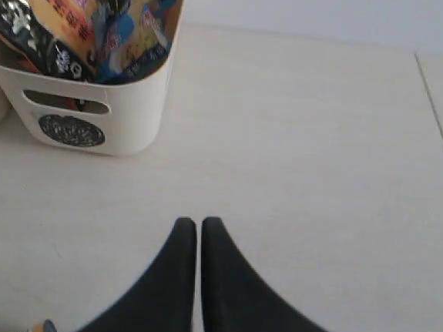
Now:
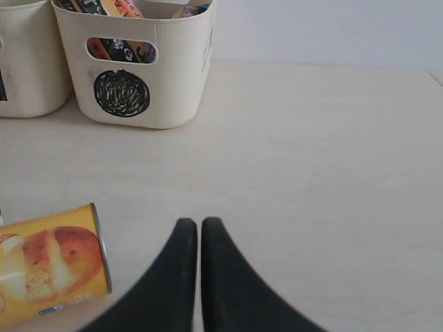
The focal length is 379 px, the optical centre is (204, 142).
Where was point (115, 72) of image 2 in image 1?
[61, 116]
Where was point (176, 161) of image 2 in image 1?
[135, 204]
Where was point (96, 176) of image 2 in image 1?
[51, 230]
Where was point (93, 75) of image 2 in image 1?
[36, 115]
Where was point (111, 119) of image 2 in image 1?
[62, 144]
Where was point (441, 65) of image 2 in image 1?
[428, 50]
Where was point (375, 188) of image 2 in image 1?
[326, 240]
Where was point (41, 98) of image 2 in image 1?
out of view
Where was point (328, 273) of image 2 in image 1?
out of view
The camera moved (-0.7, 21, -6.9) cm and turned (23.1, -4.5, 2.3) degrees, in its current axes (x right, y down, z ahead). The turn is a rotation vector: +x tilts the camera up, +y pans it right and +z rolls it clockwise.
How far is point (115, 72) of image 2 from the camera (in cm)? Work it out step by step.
In image 1: (61, 116)
Lens distortion: small
Without the rotation = (61, 116) rotated by (-23.1, 4.5, -2.3) degrees = (89, 278)
Disparity in y = 278 − 72 = 206 px
Pixels from centre = 278 − 142 = 136 px
Depth = (focal length × move down − pixels from centre × move ahead) / disparity = (379 × 21 − 136 × (-6.9)) / 206 = (7959 − (-938.4)) / 206 = 8897.4 / 206 = 43.2 cm
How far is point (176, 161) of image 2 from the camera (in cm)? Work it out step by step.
In image 1: (135, 204)
Lens distortion: small
Without the rotation = (135, 204) rotated by (-23.1, 4.5, -2.3) degrees = (163, 383)
Disparity in y = 383 − 161 = 222 px
Pixels from centre = 383 − 142 = 241 px
Depth = (focal length × move down − pixels from centre × move ahead) / disparity = (379 × 21 − 241 × (-6.9)) / 222 = (7959 − (-1662.9)) / 222 = 9621.9 / 222 = 43.3 cm
